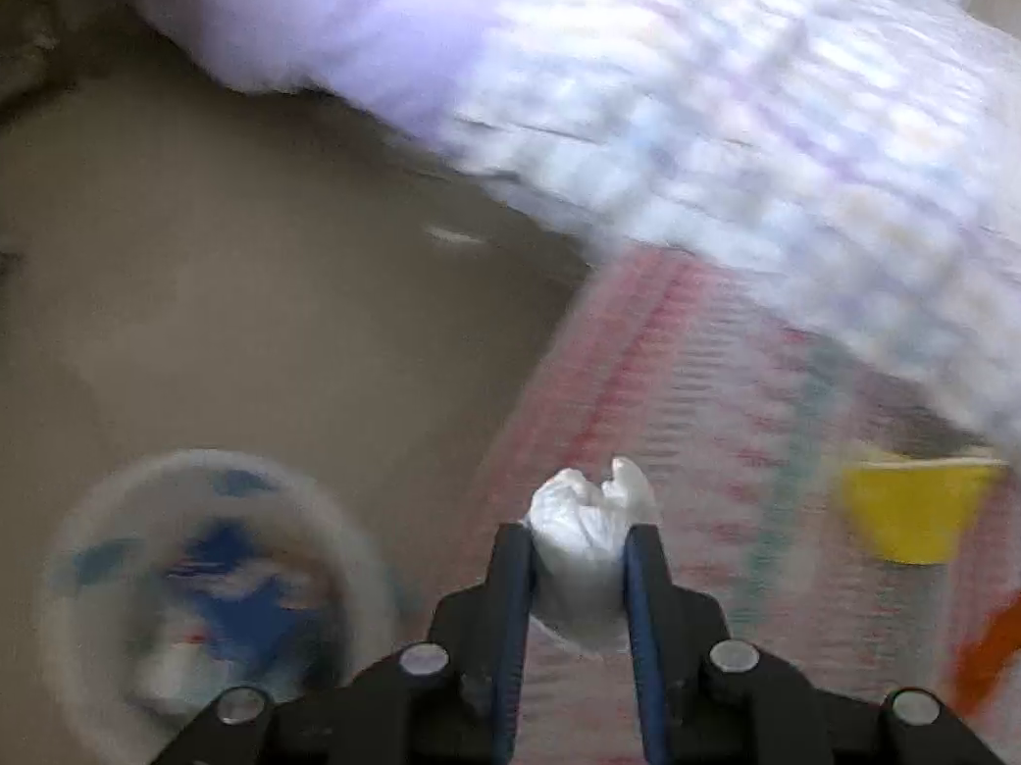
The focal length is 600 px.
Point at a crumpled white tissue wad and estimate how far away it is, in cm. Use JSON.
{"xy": [587, 537], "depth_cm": 12.6}
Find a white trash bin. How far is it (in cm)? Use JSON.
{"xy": [102, 562], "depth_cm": 23.0}
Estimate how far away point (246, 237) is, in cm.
73.4
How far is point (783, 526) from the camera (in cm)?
31.6
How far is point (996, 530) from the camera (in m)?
0.356
